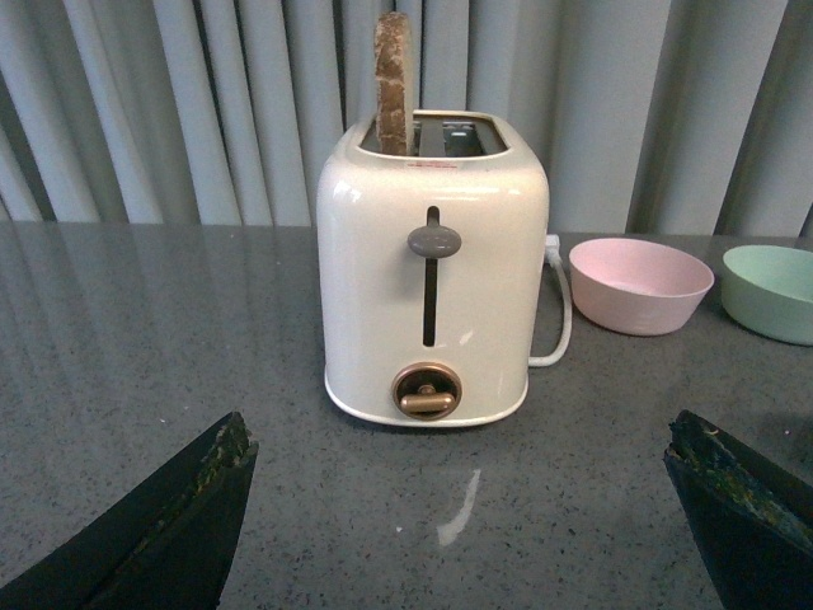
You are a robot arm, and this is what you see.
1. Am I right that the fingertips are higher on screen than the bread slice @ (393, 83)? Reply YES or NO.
NO.
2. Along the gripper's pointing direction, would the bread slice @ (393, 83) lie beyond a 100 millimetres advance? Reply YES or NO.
YES
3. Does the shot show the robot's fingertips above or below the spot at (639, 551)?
The robot's fingertips appear above the spot at (639, 551) in the shot.
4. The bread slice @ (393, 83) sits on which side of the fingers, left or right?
Easy: left.
